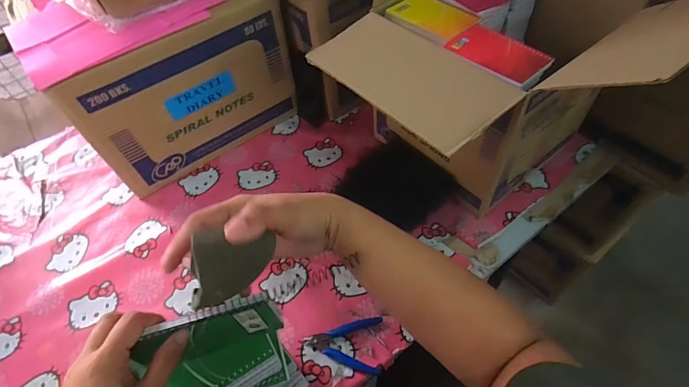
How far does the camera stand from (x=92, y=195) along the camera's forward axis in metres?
0.792

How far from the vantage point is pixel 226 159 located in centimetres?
83.3

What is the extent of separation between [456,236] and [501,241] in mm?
76

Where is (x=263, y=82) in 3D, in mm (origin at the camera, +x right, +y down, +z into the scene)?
(-170, -233, 777)

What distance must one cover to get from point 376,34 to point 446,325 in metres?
0.443

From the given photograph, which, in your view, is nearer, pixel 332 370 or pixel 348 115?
pixel 332 370

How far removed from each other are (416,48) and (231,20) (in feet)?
1.098

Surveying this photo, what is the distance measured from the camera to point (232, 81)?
2.408ft

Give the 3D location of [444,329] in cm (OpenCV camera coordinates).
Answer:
(9.0, 12.3, 33.3)

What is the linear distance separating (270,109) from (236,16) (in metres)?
0.230

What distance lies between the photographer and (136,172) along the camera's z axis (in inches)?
28.91

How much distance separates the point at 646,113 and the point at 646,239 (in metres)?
0.490

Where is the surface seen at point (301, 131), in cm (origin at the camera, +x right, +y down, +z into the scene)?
(-9.9, -14.5, 86.8)

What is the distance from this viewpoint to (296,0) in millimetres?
649

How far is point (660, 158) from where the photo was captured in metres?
0.703

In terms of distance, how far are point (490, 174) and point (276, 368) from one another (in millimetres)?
425

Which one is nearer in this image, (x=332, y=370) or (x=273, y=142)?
(x=332, y=370)

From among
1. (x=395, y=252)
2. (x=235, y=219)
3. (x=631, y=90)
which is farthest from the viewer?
(x=631, y=90)

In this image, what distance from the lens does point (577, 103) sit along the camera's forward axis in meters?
0.615

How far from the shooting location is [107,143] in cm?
65.8

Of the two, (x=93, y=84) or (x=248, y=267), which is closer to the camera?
(x=248, y=267)

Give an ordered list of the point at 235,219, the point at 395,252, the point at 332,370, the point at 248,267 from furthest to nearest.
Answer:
the point at 332,370 → the point at 395,252 → the point at 248,267 → the point at 235,219

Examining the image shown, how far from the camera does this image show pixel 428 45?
0.551 m
